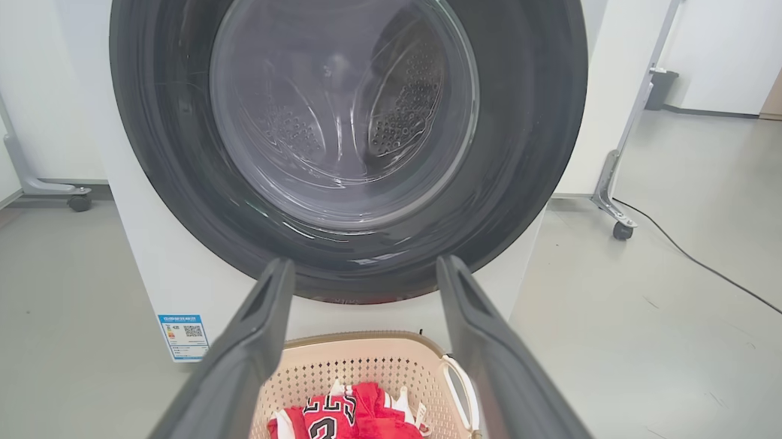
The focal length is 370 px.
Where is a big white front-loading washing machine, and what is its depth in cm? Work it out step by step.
Position in the image: (333, 83)
Endpoints: (101, 150), (571, 150)
Apparent span = 571 - 101 = 470 px
True span ≈ 51.8 cm
Depth = focal length * true span / apparent span = 370 * 51.8 / 470 = 40.8 cm
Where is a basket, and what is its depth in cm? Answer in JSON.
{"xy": [394, 359], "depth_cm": 55.6}
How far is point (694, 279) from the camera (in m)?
0.934
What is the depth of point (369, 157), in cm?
49.2
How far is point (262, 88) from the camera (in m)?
0.443
